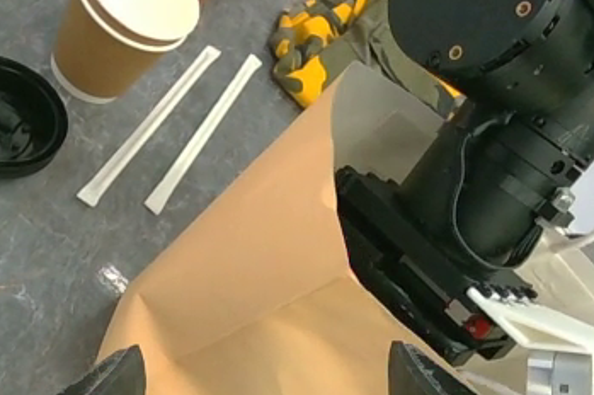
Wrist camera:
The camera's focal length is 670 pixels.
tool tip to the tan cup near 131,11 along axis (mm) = 348
